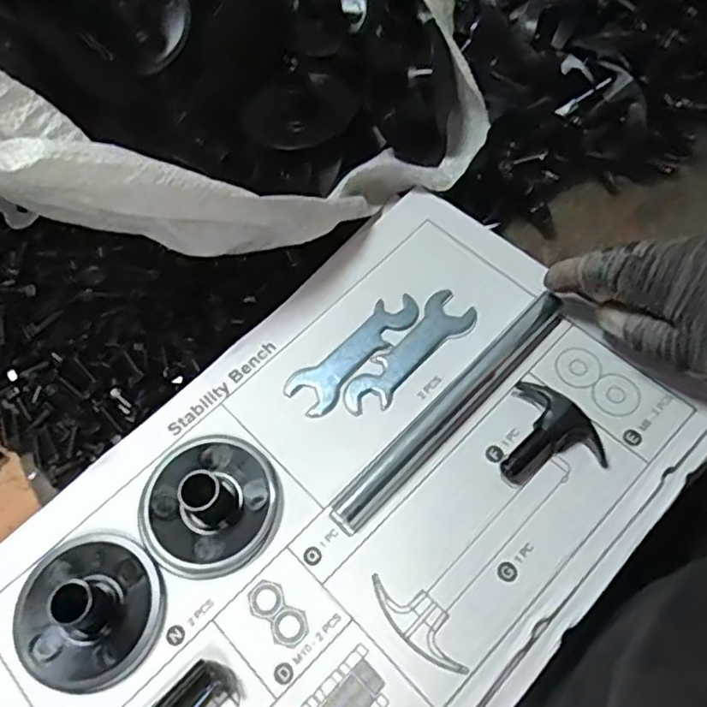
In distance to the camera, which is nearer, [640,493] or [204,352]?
[640,493]

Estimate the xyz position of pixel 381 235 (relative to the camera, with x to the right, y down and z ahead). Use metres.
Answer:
(0.018, -0.076, 0.416)

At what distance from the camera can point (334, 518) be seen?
13.25 inches

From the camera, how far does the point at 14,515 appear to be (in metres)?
0.397

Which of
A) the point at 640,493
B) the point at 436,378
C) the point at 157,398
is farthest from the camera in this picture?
the point at 157,398

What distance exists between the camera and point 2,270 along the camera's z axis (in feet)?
1.338

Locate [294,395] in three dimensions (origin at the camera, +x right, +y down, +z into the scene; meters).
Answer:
(-0.034, 0.024, 0.373)

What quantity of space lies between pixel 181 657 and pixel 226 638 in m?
0.023

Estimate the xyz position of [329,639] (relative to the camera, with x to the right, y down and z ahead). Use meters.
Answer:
(-0.012, 0.138, 0.309)

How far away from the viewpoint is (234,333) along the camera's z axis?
1.411 ft

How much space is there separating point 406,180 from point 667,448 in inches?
8.92

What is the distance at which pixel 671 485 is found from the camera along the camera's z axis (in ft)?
1.082

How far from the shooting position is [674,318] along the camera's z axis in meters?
0.312

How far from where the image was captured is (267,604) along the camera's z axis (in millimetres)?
319

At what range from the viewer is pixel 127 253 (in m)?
0.422

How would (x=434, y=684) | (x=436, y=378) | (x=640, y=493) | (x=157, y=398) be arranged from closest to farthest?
1. (x=434, y=684)
2. (x=640, y=493)
3. (x=436, y=378)
4. (x=157, y=398)

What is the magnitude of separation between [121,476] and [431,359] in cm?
18.6

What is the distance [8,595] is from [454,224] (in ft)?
1.080

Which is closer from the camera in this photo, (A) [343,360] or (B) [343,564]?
(B) [343,564]

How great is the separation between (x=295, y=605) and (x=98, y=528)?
11.2 cm

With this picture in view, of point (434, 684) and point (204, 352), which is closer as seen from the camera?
point (434, 684)

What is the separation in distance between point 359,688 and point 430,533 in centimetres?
7.9

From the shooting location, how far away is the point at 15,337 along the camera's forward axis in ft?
1.361
